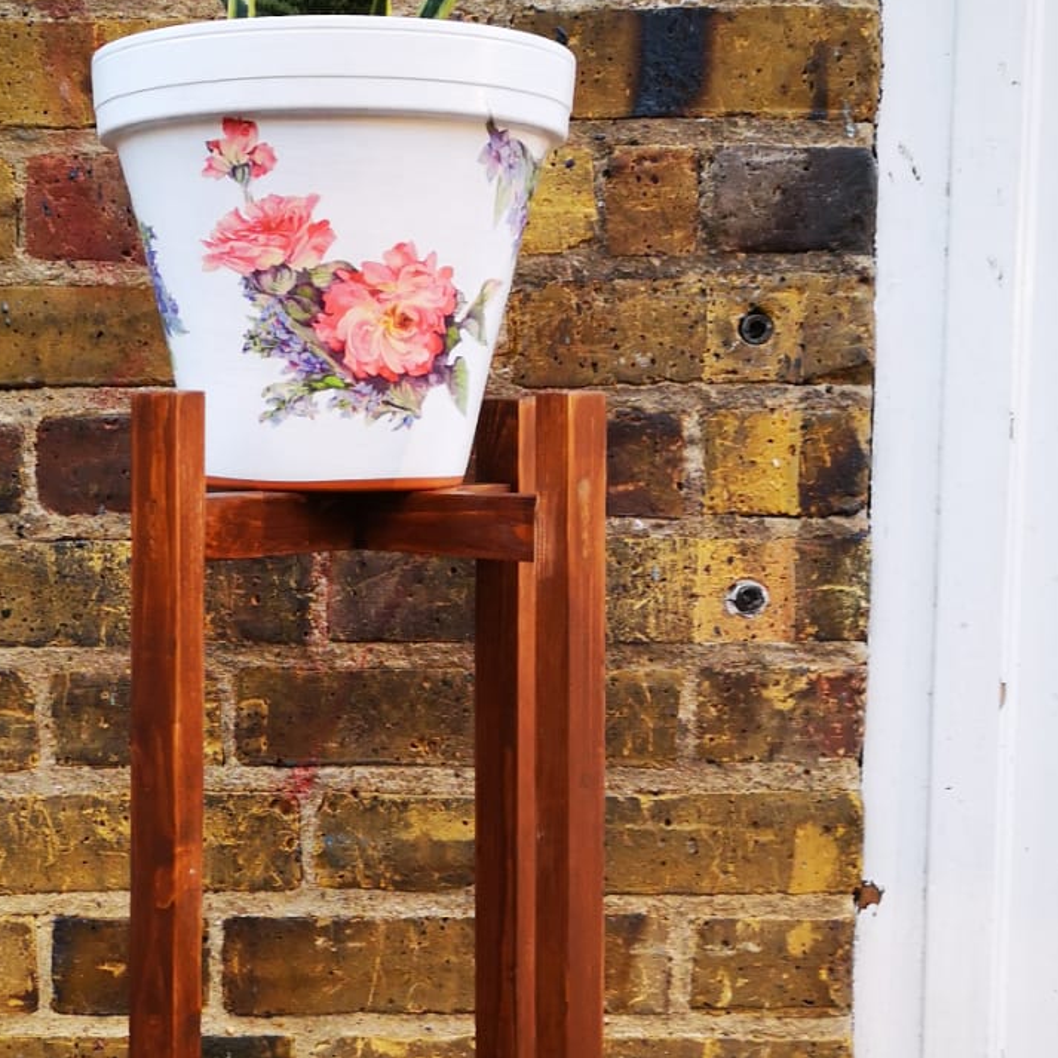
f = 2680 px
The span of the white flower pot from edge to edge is 0.7 ft.
